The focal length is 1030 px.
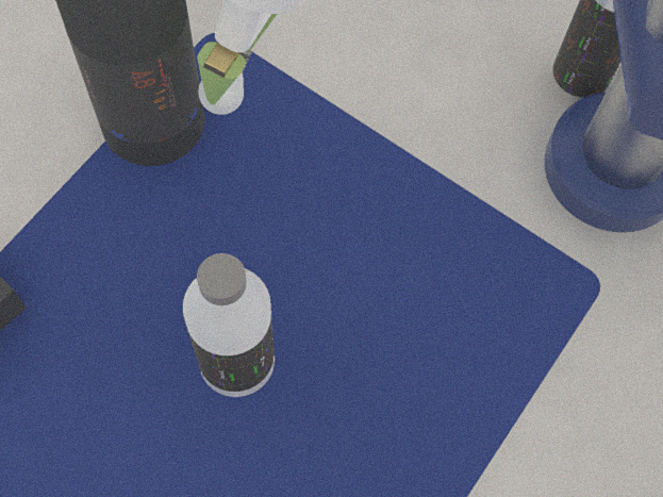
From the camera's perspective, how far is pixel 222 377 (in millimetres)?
749

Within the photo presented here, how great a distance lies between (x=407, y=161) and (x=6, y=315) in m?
0.35

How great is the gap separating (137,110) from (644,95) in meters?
0.37

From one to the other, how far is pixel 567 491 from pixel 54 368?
402 mm

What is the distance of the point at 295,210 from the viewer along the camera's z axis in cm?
86.0

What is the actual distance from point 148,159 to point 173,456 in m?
0.25

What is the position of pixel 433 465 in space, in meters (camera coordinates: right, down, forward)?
(0.077, 0.164, 0.781)

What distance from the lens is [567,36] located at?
2.836 feet

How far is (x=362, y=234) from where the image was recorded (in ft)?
2.80

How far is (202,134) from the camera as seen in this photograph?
884 millimetres

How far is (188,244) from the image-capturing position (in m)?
0.84

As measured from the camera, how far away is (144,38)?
70.7 cm

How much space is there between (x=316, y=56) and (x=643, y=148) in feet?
1.00

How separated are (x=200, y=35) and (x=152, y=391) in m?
0.33

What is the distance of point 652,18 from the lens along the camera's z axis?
2.195 feet

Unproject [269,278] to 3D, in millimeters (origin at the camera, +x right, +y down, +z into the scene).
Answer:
(-50, 24, 836)

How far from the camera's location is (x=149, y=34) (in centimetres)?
70.6

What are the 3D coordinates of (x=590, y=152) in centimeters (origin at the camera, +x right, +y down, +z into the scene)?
(21.1, -7.8, 83.5)
